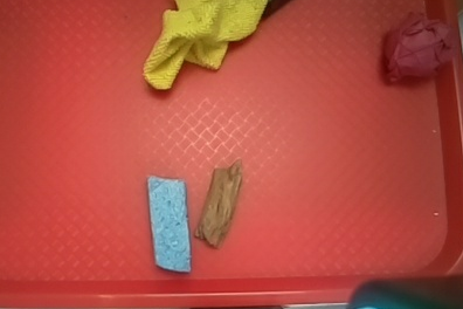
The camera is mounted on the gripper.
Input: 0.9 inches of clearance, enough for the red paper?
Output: No
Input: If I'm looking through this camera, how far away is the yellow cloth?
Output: 10.9 inches
